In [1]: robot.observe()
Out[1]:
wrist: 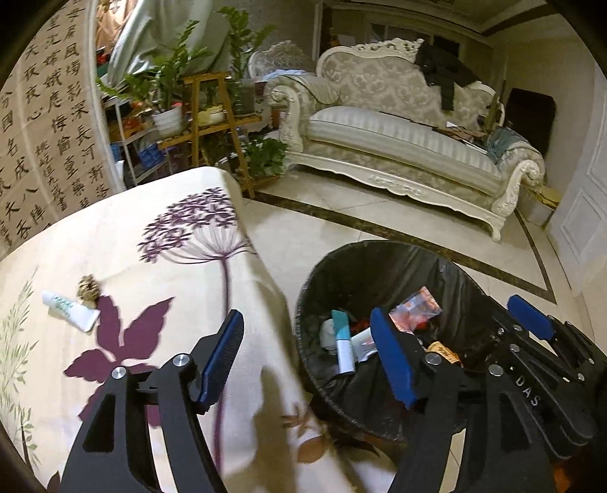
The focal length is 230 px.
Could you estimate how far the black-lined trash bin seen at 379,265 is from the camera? 33.9 centimetres.
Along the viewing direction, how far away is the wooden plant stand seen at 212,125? 94.1 centimetres.
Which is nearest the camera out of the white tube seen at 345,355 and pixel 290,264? The white tube seen at 345,355.
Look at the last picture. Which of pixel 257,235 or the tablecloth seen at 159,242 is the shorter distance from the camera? The tablecloth seen at 159,242.
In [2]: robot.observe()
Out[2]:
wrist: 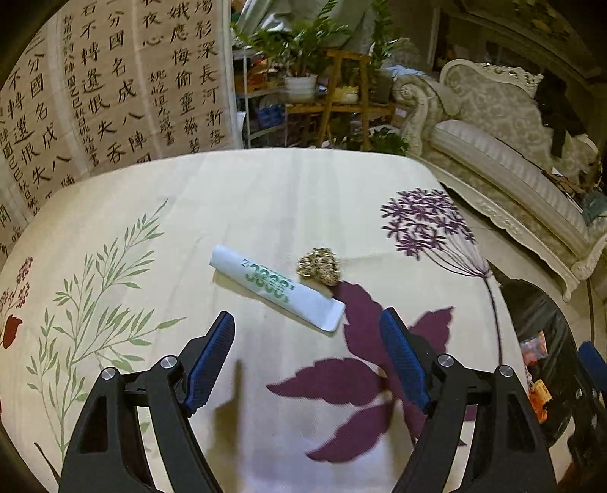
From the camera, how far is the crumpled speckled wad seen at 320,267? 15.2 centimetres.
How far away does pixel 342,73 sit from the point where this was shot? 86.0 centimetres.
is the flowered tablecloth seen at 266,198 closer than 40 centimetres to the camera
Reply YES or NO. YES.
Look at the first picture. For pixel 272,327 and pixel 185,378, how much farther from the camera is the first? 8.5 centimetres.
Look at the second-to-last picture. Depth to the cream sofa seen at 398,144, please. 113.5 centimetres.
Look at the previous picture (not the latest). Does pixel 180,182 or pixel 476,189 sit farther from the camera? Pixel 476,189.
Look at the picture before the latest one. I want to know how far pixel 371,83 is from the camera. 142.8 centimetres.
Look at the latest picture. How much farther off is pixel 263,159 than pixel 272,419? 17.2 centimetres.
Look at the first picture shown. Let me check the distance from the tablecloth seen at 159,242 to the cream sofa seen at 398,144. 130.2 centimetres.
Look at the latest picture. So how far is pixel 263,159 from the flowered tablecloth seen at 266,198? 8.6 centimetres.
